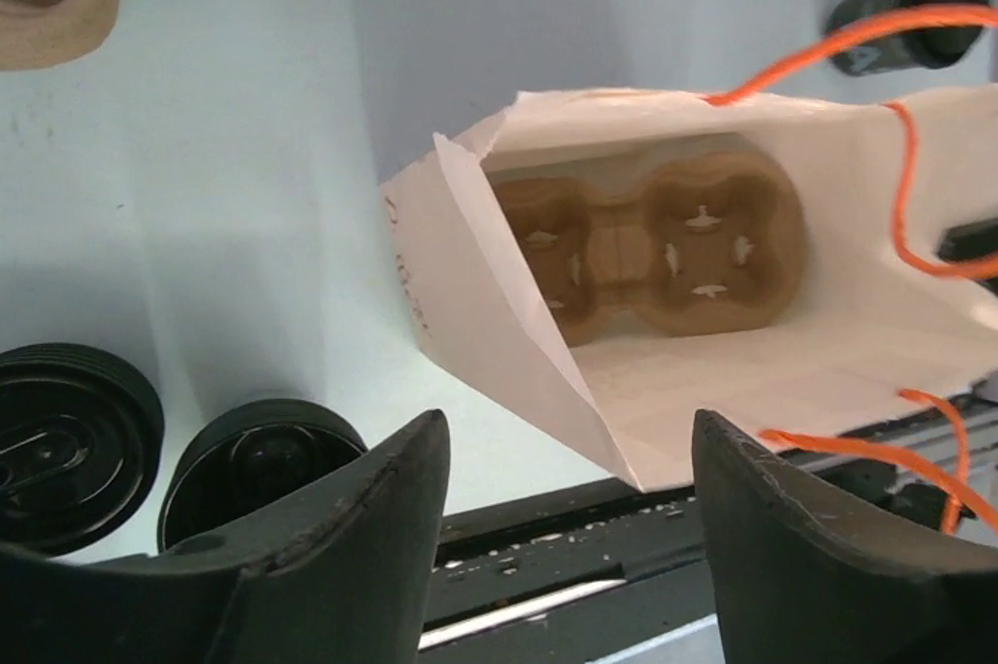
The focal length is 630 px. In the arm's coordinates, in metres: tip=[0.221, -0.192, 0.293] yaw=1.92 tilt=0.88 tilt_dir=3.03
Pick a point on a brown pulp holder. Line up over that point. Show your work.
Brown pulp holder: at (19, 35)
Where the gripper would land: (365, 333)
Error right in the picture: about -0.141 m
Error up in the picture: about 0.134 m
Picture right, in the arm's axes = (cos(yaw), sin(yaw)) = (cos(1.92), sin(1.92)) = (-0.342, 0.940)
Picture up, in the arm's axes = (-sin(yaw), cos(yaw)) = (-0.940, -0.342)
Move = error right * picture right + error up * picture up = -0.141 * (-0.342, 0.940) + 0.134 * (-0.940, -0.342) = (-0.078, -0.178) m
New position = tip + move = (0.221, -0.192) + (-0.078, -0.178) = (0.143, -0.370) m
Length of the move = sqrt((-0.078)^2 + (-0.178)^2) = 0.194 m
Lined up to begin with (within 0.02 m)? 0.194 >= 0.02, so no
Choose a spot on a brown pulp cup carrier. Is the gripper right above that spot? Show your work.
Brown pulp cup carrier: at (660, 231)
Where the gripper would land: (365, 333)
Error right in the picture: about 0.148 m
Error up in the picture: about 0.061 m
Picture right, in the arm's axes = (cos(yaw), sin(yaw)) = (cos(1.92), sin(1.92)) = (-0.342, 0.940)
Picture up, in the arm's axes = (-sin(yaw), cos(yaw)) = (-0.940, -0.342)
Move = error right * picture right + error up * picture up = 0.148 * (-0.342, 0.940) + 0.061 * (-0.940, -0.342) = (-0.108, 0.118) m
New position = tip + move = (0.221, -0.192) + (-0.108, 0.118) = (0.113, -0.074) m
Length of the move = sqrt((-0.108)^2 + 0.118^2) = 0.160 m
Lined up (within 0.02 m)? 0.160 >= 0.02, so no
